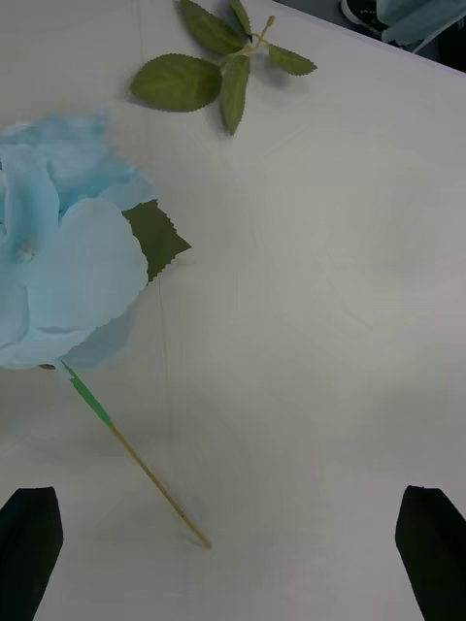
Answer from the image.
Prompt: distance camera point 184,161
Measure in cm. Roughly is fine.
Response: 28

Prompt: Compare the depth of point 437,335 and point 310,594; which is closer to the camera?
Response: point 310,594

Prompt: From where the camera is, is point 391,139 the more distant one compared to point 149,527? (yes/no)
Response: yes

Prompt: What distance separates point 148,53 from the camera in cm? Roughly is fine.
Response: 27

